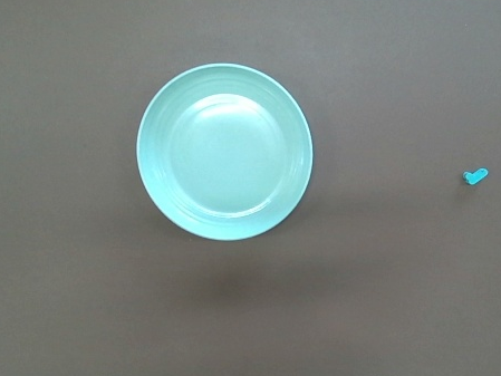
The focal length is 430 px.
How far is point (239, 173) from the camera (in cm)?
50.8
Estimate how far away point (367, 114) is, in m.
0.501
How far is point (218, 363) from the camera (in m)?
0.570
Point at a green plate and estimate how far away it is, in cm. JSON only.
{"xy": [223, 147], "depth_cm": 50.2}
